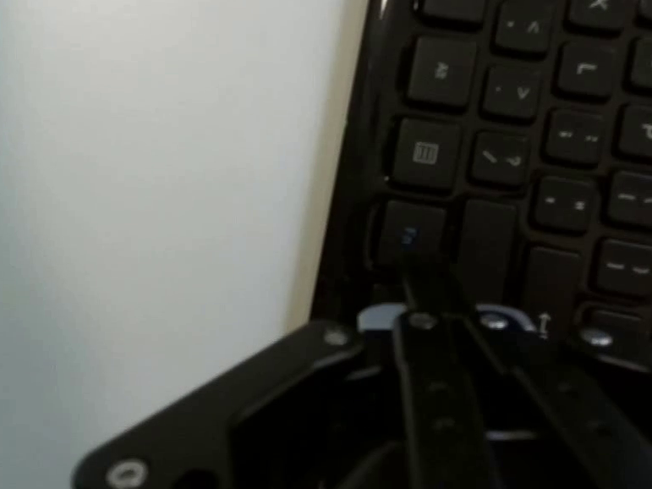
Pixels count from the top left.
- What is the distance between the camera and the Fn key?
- 6.9 inches from the camera.
